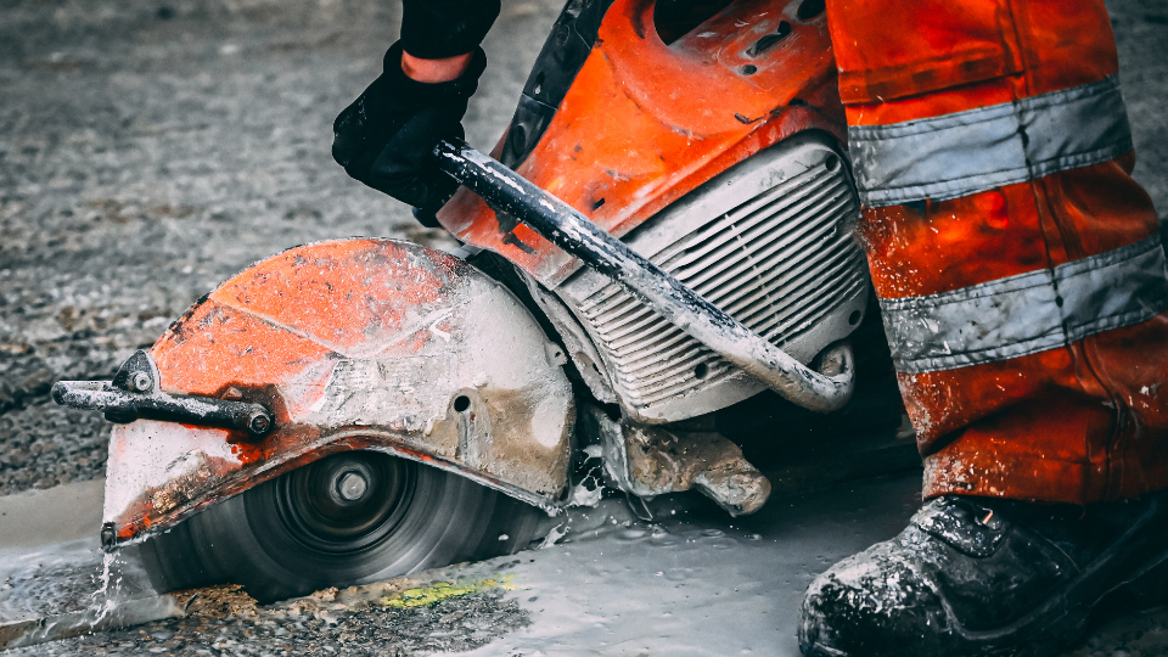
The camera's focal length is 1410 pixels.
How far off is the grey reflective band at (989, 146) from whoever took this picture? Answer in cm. 101.1
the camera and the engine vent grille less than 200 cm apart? yes
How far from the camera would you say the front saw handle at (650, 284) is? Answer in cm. 107.4
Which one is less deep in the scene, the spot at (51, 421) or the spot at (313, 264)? spot at (313, 264)
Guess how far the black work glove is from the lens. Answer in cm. 111.6
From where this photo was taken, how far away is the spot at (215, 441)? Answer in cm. 109.3
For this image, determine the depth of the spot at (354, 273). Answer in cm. 115.2
